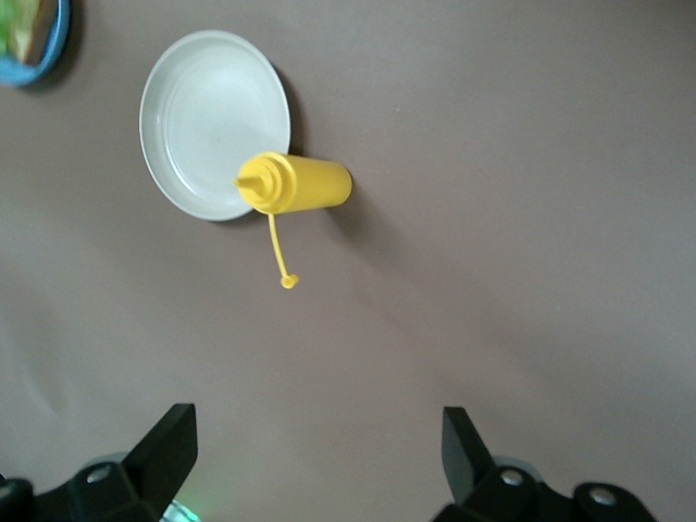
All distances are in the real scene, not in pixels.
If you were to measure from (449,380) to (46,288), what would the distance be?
1.979 ft

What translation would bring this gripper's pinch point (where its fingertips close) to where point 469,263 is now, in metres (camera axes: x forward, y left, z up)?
(0.252, -0.128, 0.059)

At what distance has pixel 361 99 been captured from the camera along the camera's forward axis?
16.66 inches

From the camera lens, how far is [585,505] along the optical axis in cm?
9.3

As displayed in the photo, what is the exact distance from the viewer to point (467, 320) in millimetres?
427

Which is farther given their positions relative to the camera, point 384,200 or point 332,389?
point 332,389

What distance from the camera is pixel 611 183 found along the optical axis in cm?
36.4

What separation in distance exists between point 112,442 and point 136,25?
23.24 inches

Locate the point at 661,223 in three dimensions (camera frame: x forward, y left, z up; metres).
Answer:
(0.357, -0.266, 0.034)

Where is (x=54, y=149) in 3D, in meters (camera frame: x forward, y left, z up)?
(0.576, 0.409, 0.157)

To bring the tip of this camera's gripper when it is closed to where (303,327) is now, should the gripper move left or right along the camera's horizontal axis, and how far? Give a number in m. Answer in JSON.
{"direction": "left", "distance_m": 0.044}

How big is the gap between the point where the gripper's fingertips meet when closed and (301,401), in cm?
37.0

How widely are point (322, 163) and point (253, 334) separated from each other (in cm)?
24.1

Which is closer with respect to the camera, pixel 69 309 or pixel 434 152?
pixel 434 152

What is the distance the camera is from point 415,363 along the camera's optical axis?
45.4 cm

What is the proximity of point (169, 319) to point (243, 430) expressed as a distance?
0.582 feet

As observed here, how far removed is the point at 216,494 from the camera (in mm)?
590

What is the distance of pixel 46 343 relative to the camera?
65.5 cm

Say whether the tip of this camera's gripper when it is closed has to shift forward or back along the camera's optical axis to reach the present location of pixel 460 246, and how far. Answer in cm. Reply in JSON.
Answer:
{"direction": "forward", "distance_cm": 25.2}

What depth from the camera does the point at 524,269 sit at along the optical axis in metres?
0.400

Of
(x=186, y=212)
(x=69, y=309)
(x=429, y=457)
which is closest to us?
(x=429, y=457)

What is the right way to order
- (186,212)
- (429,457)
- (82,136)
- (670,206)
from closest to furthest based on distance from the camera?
1. (670,206)
2. (429,457)
3. (186,212)
4. (82,136)

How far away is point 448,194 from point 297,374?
0.276 metres

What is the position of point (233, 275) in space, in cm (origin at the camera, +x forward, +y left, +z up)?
(51.4, 14.4, -1.6)

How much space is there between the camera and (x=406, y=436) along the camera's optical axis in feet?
1.554

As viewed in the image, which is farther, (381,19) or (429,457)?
(429,457)

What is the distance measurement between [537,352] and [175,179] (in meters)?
0.443
